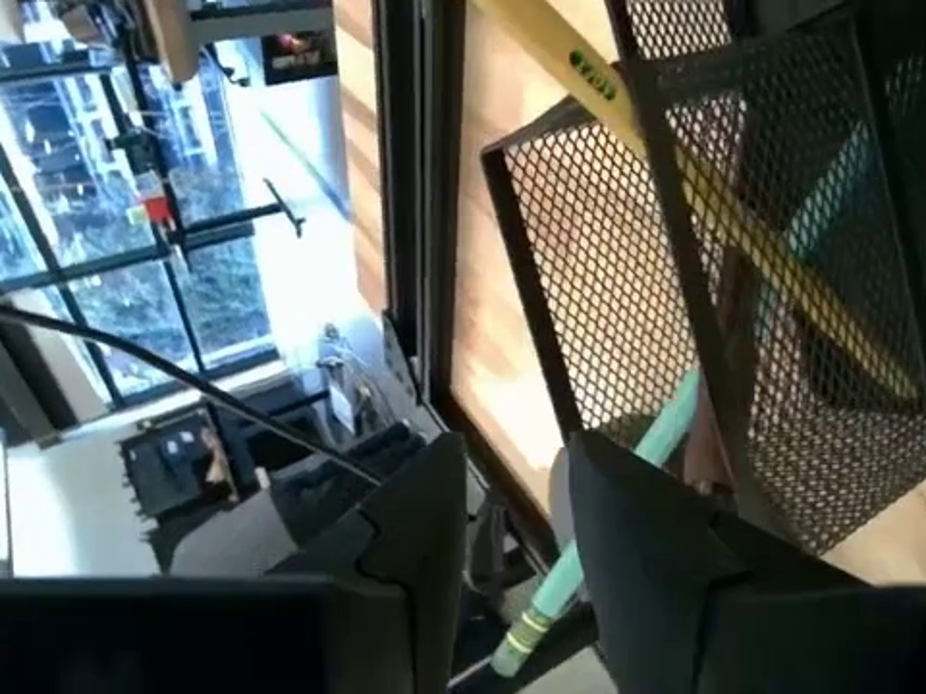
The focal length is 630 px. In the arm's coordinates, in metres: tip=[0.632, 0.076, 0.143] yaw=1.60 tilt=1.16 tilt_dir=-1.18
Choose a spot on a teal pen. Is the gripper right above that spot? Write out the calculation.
Teal pen: at (674, 423)
Going straight down, the gripper lands at: (797, 360)
Gap right in the image ~ -0.016 m
Gap up in the image ~ -0.028 m
Image right, in the arm's axes = (cos(yaw), sin(yaw)) = (cos(1.60), sin(1.60)) = (-0.029, 1.000)
Image up, in the arm's axes = (-sin(yaw), cos(yaw)) = (-1.000, -0.029)
Move = gap right * image right + gap up * image up = -0.016 * (-0.029, 1.000) + (-0.028) * (-1.000, -0.029) = (0.028, -0.015) m
Target = tip + move = (0.632, 0.076) + (0.028, -0.015) = (0.660, 0.061) m
Length of the move = sqrt(0.028**2 + (-0.015)**2) = 0.032 m
Lined up (within 0.02 m)? 0.032 >= 0.02, so no
